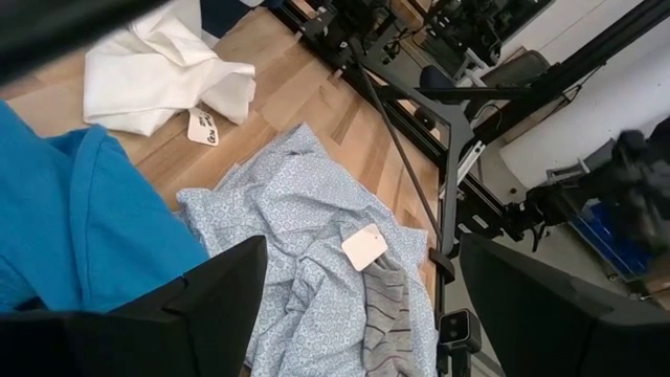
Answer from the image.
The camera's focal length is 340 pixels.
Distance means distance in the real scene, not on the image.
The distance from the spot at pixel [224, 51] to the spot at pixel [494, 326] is 51.6 centimetres.
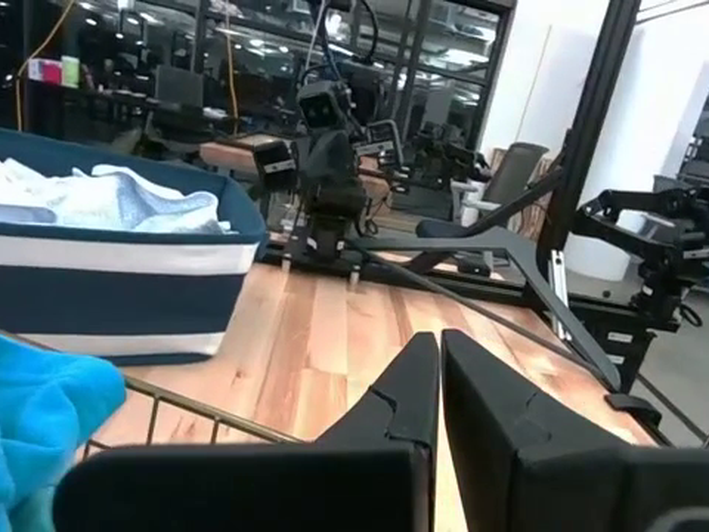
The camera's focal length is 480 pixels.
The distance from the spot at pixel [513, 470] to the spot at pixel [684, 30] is 472.2 centimetres.
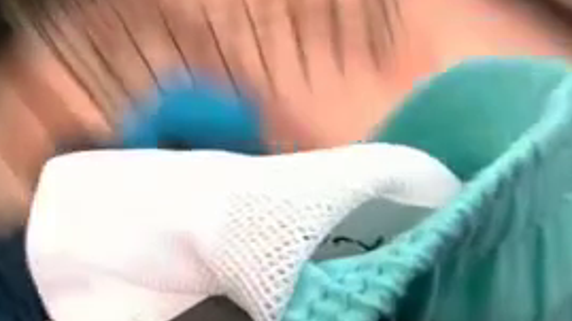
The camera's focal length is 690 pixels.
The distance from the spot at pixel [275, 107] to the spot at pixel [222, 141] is 9.7 centimetres.
